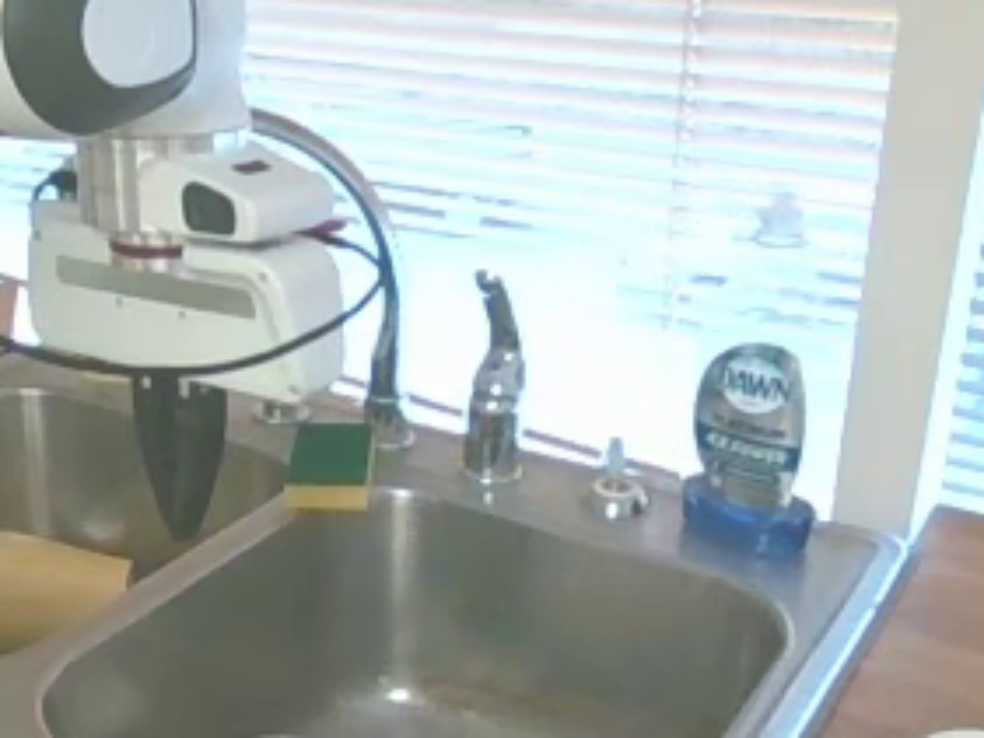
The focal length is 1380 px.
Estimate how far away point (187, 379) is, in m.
0.710
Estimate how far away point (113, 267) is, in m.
0.715
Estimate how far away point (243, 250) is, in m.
0.635
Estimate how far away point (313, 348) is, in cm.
65.4
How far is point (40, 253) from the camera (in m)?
0.745
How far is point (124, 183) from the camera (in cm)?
65.3
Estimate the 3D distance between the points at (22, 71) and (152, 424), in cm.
23.4
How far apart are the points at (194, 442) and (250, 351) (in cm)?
7.9
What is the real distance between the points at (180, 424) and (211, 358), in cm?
5.5
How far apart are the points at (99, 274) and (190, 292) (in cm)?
6.7
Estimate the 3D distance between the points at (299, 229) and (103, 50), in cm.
12.8
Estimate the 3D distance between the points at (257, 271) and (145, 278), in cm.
8.8
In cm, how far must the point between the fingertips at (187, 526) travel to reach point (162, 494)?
2.4
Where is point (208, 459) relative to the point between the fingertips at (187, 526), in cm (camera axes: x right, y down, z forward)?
1.4, -3.7, -2.3
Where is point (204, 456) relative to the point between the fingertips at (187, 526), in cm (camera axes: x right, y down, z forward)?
1.2, -3.9, -2.6
